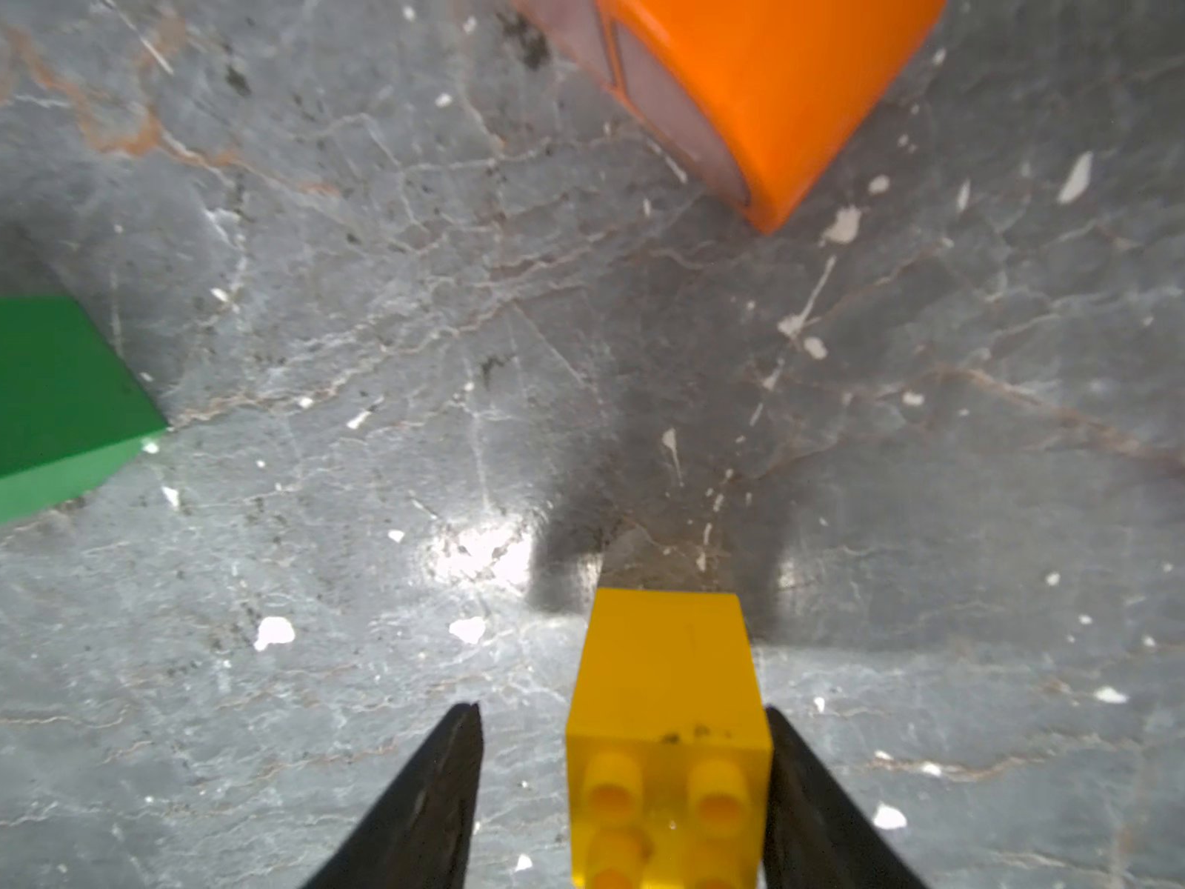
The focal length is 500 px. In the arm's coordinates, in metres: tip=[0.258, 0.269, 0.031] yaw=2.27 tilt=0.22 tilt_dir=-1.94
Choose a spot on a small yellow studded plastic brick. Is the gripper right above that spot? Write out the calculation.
Small yellow studded plastic brick: at (663, 692)
Going straight down, the gripper lands at: (624, 730)
Offset right in the picture ≈ 0.007 m
Offset up in the picture ≈ 0.013 m
Picture right, in the arm's axes = (cos(yaw), sin(yaw)) = (cos(2.27), sin(2.27)) = (-0.644, 0.765)
Picture up, in the arm's axes = (-sin(yaw), cos(yaw)) = (-0.765, -0.644)
Move = offset right × picture right + offset up × picture up = 0.007 × (-0.644, 0.765) + 0.013 × (-0.765, -0.644) = (-0.014, -0.003) m
Goal = tip + move = (0.258, 0.269) + (-0.014, -0.003) = (0.244, 0.266) m
Distance to move = √((-0.014)² + (-0.003)²) = 0.014 m
Lined up (within 0.02 m)? 0.014 < 0.02, so yes
